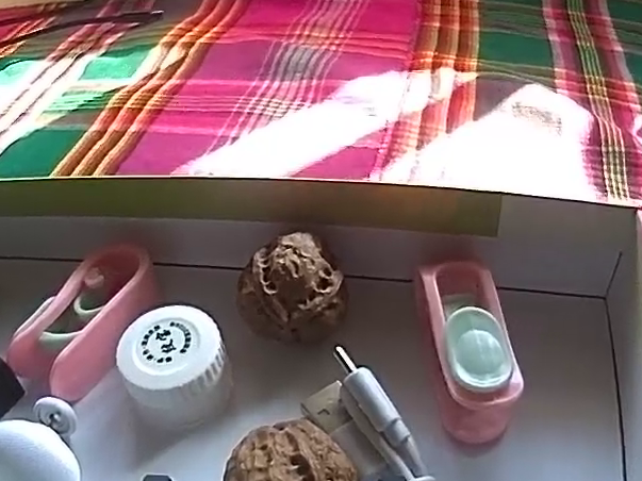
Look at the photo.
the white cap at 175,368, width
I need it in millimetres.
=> 25 millimetres
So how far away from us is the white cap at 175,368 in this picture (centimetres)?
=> 15.6 centimetres
